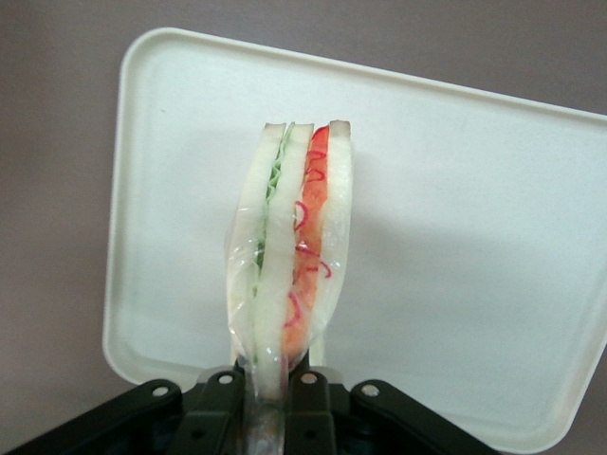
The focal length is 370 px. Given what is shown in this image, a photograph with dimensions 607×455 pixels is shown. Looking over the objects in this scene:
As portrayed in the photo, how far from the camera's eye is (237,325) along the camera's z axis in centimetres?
12.9

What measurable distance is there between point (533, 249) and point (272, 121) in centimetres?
21.3

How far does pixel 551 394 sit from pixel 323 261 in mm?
282

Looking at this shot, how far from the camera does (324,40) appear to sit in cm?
24.4

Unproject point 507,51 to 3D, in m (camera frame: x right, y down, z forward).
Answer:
(0.134, -0.120, 0.242)

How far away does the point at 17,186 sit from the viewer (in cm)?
27.3

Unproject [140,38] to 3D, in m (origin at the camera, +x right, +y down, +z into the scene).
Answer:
(-0.110, -0.129, 0.243)

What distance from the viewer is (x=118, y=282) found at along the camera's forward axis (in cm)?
28.5

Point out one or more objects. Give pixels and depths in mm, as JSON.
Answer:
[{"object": "wedge", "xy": [289, 250], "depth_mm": 137}, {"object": "tray", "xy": [475, 208], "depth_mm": 265}]

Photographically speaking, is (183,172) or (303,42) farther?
(183,172)

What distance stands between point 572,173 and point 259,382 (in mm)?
262

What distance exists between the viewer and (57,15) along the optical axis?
0.24 m

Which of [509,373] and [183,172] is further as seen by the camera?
[509,373]

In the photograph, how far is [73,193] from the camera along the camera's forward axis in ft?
0.90

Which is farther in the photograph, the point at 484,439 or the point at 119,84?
the point at 484,439

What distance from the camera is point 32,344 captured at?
304 millimetres

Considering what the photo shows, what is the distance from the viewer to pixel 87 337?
0.30 meters

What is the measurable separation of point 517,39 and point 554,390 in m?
0.27
